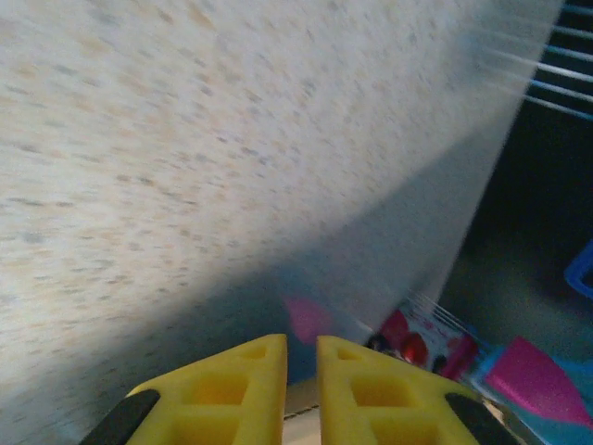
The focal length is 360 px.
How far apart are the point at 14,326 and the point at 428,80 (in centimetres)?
24.7

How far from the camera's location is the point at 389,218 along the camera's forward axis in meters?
0.314

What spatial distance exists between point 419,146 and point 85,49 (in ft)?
0.771

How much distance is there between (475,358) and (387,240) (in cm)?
27.7

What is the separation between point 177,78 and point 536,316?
672 mm

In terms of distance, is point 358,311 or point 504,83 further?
point 358,311

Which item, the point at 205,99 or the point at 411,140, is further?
the point at 411,140

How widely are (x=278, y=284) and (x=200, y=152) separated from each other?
0.123m

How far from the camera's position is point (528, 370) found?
469 mm

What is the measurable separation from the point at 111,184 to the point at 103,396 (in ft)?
0.382

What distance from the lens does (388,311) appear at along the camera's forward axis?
50.4cm

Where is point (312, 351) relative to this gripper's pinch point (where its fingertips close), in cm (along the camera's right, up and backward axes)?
(1.5, -9.7, -27.1)

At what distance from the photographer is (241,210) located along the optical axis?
0.172m

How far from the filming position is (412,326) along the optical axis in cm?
50.2

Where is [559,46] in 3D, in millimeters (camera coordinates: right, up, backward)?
(259, 173, -352)

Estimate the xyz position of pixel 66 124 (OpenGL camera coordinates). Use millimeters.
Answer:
(-65, 27, -100)

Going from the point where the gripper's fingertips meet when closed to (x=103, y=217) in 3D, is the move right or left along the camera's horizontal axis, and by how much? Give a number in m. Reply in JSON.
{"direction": "left", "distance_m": 0.068}

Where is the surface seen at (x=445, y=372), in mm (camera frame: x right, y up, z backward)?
(191, -193, -460)

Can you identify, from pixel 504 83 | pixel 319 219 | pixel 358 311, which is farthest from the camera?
pixel 358 311

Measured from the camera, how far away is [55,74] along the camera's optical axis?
92mm

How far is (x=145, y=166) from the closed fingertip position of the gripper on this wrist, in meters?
0.082

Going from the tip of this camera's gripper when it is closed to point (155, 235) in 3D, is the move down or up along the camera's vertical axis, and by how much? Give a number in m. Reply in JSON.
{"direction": "up", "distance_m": 0.029}

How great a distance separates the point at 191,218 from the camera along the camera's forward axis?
0.153 metres

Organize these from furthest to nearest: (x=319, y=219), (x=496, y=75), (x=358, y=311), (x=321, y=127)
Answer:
(x=358, y=311) > (x=496, y=75) > (x=319, y=219) > (x=321, y=127)

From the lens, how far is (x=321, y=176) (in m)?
0.204

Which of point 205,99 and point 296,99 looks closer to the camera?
point 205,99

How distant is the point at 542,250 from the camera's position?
1.658 ft
